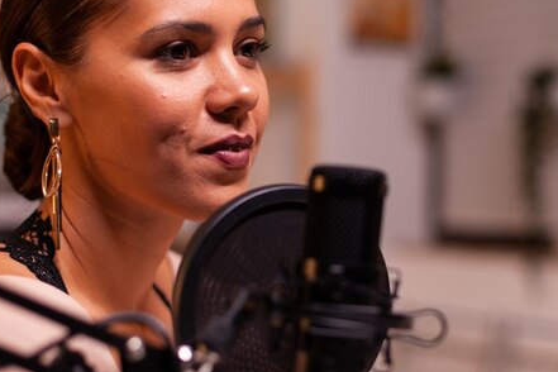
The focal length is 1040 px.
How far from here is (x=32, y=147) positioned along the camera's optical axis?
1042 mm

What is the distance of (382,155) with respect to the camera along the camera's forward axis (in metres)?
4.31

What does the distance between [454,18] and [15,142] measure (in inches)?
134

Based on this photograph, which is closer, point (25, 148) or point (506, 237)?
point (25, 148)

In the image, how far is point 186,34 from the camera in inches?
32.7

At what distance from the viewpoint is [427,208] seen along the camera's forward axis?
4386mm

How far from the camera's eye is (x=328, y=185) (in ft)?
1.77

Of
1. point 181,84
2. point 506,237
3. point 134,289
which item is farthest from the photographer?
point 506,237

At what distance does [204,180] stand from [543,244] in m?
3.14

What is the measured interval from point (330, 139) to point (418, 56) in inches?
21.1

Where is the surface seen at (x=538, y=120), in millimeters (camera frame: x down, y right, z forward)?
(-230, 914, 3640)

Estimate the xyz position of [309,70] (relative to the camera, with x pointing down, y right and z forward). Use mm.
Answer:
(-469, 123, 4225)

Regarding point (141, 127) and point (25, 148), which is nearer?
point (141, 127)

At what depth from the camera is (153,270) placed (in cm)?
100

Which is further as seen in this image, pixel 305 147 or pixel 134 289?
pixel 305 147

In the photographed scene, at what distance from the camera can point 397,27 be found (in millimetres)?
4303

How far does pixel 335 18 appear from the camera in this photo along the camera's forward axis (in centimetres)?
423

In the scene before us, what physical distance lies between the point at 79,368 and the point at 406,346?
11.0 ft

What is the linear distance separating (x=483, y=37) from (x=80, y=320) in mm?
3770

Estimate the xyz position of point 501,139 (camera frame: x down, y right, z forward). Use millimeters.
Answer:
(-180, 865, 4018)

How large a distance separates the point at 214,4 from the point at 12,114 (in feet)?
1.05

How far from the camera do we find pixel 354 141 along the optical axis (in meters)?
4.25

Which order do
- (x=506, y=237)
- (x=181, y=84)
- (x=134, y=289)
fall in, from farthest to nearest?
(x=506, y=237), (x=134, y=289), (x=181, y=84)
